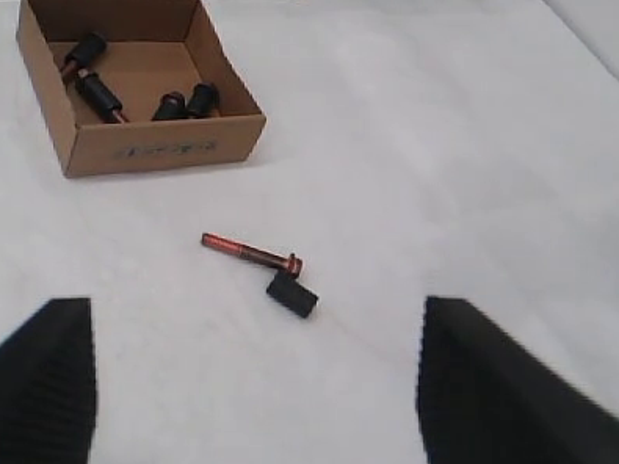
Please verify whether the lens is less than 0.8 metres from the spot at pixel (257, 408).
Yes
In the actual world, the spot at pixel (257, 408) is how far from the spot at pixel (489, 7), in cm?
63.5 centimetres
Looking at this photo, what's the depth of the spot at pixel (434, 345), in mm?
107 millimetres
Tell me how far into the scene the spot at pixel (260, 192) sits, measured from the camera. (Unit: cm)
60.2 centimetres
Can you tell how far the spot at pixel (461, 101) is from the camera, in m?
0.785 metres
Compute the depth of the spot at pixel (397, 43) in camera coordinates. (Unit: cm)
80.7 centimetres
